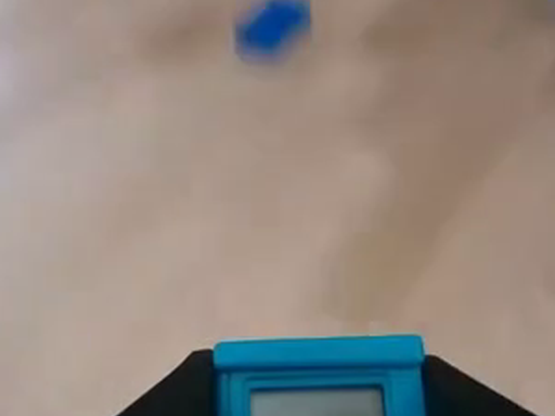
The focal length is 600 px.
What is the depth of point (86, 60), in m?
0.467
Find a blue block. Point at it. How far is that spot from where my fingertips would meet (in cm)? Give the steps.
Where the fingertips would meet: pixel (311, 380), depth ≈ 11.0 cm
Blue block: pixel (273, 26), depth ≈ 46.8 cm
Forward = object depth − fingertip depth = 46.8 − 11.0 = 35.8 cm
Right of the fingertips ≈ 0.4 cm
Down from the fingertips ≈ -21.3 cm
Total distance = √(forward² + right² + down²) = √(35.8² + 0.4² + (-21.3)²) = 41.7 cm
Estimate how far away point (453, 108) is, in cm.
42.0
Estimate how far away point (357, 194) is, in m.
0.375
